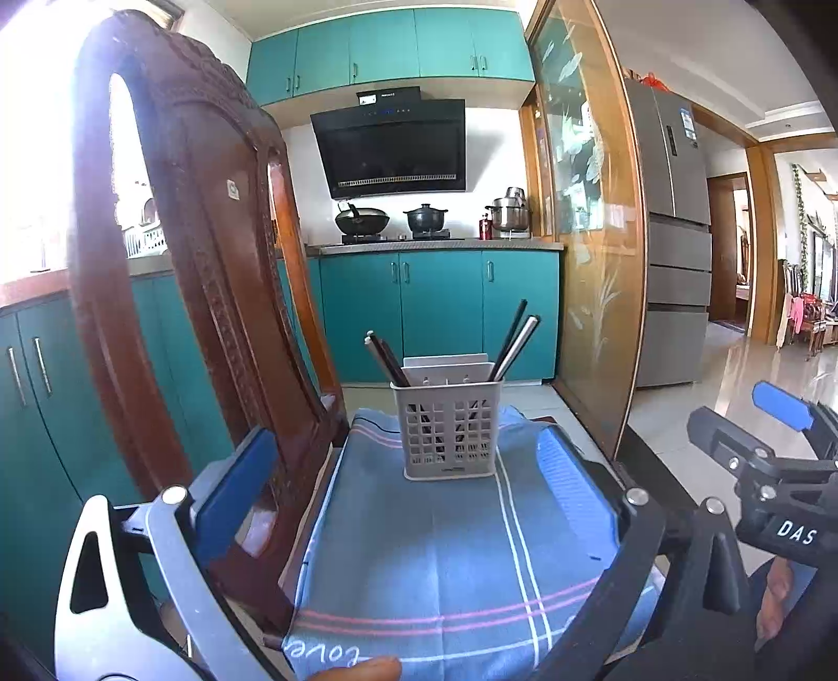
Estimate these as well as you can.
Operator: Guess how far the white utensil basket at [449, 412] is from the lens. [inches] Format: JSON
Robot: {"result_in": 16}
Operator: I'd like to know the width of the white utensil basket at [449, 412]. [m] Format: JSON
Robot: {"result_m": 0.13}
